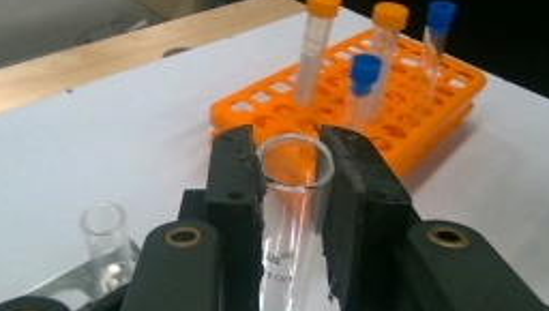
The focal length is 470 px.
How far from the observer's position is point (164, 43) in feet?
1.76

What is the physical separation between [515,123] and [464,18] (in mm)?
739

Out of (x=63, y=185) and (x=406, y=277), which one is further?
(x=63, y=185)

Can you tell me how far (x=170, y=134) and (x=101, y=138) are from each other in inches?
2.14

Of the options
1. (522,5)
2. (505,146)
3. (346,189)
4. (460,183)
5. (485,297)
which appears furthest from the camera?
(522,5)

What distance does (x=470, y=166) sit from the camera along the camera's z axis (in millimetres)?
406

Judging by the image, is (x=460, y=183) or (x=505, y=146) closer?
(x=460, y=183)

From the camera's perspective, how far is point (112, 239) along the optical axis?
15.8 cm

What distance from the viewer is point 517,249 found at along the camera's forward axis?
338 millimetres

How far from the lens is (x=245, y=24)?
609mm

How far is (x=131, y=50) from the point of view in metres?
0.51

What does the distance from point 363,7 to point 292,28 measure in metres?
0.83

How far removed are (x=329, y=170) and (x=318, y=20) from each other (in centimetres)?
22.9

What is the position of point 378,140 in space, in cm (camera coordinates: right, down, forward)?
(7.2, -1.1, 33.4)

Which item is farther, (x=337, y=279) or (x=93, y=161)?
(x=93, y=161)

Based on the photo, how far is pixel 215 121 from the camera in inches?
12.92

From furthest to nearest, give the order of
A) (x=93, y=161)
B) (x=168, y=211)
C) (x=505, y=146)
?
(x=505, y=146)
(x=93, y=161)
(x=168, y=211)

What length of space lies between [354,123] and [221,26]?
0.37m

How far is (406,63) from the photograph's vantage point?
44.0cm

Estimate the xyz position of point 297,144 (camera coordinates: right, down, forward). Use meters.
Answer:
(0.005, -0.002, 0.101)

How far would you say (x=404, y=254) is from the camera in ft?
0.26

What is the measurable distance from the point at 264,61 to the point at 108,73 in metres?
0.16

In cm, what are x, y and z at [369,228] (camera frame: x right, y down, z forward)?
(1.6, 1.3, 8.1)
